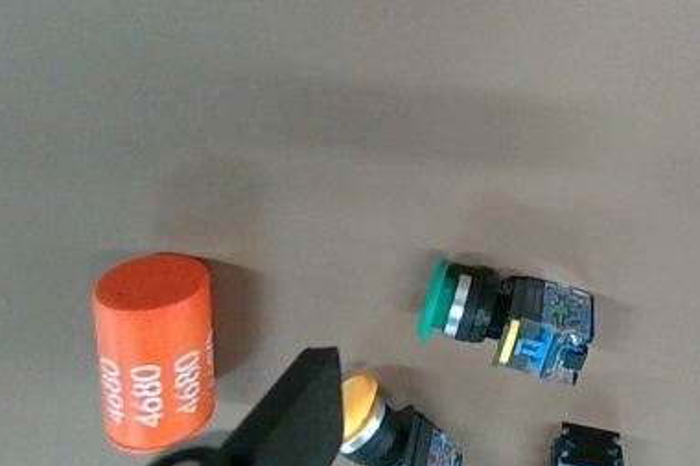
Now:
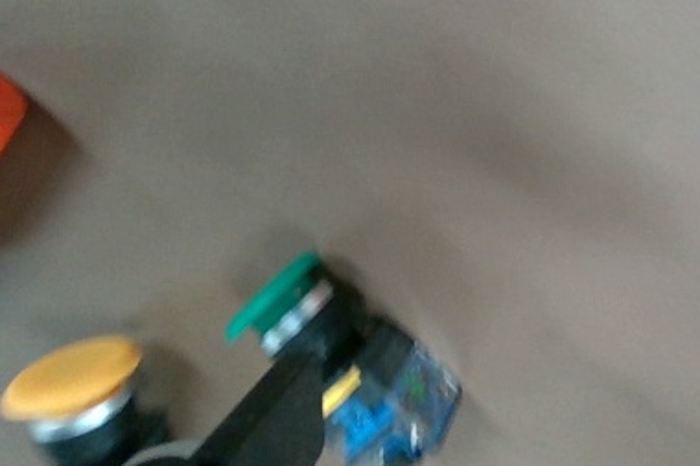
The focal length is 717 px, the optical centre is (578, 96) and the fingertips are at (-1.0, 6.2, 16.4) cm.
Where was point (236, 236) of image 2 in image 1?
[388, 275]
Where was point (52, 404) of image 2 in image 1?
[343, 430]
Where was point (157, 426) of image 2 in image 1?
[412, 415]
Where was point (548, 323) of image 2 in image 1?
[624, 222]
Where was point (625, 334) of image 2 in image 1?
[679, 203]
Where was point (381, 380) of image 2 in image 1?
[534, 316]
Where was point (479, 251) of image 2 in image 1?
[552, 201]
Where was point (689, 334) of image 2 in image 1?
out of view
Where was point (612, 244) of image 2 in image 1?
[637, 148]
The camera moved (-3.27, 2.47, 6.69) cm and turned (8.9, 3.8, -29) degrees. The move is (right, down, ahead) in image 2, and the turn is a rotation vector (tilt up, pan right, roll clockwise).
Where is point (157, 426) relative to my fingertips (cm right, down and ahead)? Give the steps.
Match in image 1: (412, 415)
Lens distortion: small, but the point shifts too little to triangulate reliably
Depth by eye ~ 27.0 cm
Right of the camera ~ -16.1 cm
Down from the camera ~ 12.6 cm
From the fingertips = (right, down, depth) - fingertips = (-16.1, 12.6, 27.0) - (-1.0, 6.2, 16.4) = (-15.1, 6.4, 10.6) cm
Would closing now pinch that exact spot? no
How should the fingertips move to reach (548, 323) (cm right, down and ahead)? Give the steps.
Match in image 1: (624, 222)
Lens distortion: small
Without the rotation = (624, 222) rotated by (-8.9, -3.8, 29) degrees = (481, 331)
Shift in x = 481 - 548 = -67 px
Pixels from centre = 481 - 578 = -97 px
Depth = (focal length * move right - pixels from centre * move ahead) / shift = (717 * (-3.27) - (-97) * 6.69) / (-67) = (-2344.59 - (-648.93)) / (-67) = -1695.66 / (-67) = 25.3 cm
Right of the camera = (x - centre x) * depth / focal length = (548 - 578) * 25.3 / 717 = -1.1 cm
Down from the camera = (y - centre y) * depth / focal length = (323 - 96) * 25.3 / 717 = 8.0 cm
From the fingertips = (right, down, depth) - fingertips = (-1.1, 8.0, 25.3) - (-1.0, 6.2, 16.4) = (-0.1, 1.8, 8.9) cm
Would closing now pinch that exact spot? no
